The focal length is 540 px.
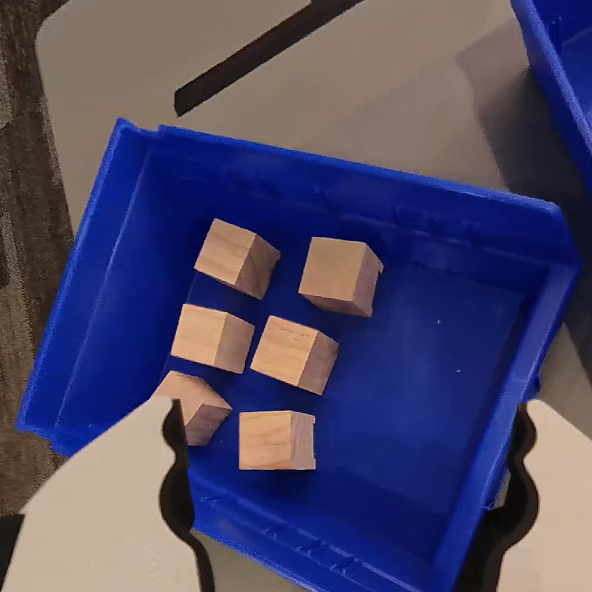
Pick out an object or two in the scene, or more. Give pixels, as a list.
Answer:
- small blue bin (422, 545)

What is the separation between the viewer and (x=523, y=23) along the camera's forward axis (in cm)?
32.5

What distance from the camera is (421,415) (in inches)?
13.62

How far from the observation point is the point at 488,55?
406 mm

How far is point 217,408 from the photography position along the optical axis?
1.304 ft

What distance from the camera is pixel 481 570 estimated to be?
284 mm

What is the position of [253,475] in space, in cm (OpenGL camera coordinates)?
(-3.1, -13.7, -38.9)

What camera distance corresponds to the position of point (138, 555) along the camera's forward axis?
0.076 metres

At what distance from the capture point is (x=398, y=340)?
370mm

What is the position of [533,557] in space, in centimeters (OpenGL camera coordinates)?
(3.5, -3.9, -7.1)

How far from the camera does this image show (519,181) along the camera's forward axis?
367 millimetres
